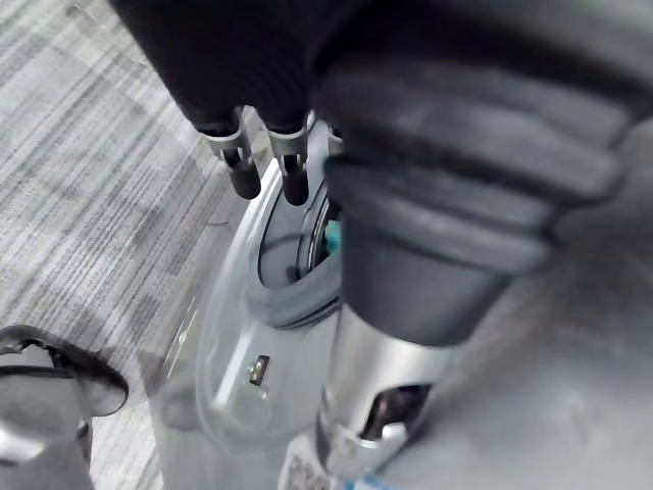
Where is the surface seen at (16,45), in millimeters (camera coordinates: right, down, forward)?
(-531, -349, 501)

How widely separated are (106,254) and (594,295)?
625 mm

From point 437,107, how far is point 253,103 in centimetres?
4.5

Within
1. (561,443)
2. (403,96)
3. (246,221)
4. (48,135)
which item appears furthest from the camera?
(48,135)

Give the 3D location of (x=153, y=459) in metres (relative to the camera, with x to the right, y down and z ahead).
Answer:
(-0.294, 0.337, 0.502)

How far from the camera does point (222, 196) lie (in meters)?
0.631

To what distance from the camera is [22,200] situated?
47.4 centimetres

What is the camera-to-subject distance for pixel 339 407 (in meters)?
0.067

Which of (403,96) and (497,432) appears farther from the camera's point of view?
(497,432)

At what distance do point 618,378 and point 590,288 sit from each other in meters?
0.021

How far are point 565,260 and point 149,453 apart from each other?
643 mm

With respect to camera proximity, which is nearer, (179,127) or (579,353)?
(579,353)

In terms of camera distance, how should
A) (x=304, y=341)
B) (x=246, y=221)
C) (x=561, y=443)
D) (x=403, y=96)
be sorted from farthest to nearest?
(x=246, y=221)
(x=304, y=341)
(x=561, y=443)
(x=403, y=96)

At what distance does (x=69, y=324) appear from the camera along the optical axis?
0.476 metres

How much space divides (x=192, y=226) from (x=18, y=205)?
0.245 m

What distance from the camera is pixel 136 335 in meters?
0.517

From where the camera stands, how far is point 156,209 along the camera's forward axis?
0.565 metres

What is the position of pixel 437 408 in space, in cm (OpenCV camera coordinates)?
(2.6, 3.9, 7.8)

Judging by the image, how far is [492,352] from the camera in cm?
7.8

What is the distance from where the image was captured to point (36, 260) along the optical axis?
469 millimetres

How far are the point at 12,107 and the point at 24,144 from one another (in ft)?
0.212

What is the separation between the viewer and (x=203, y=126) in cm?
11.2

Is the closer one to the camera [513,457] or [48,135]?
[513,457]
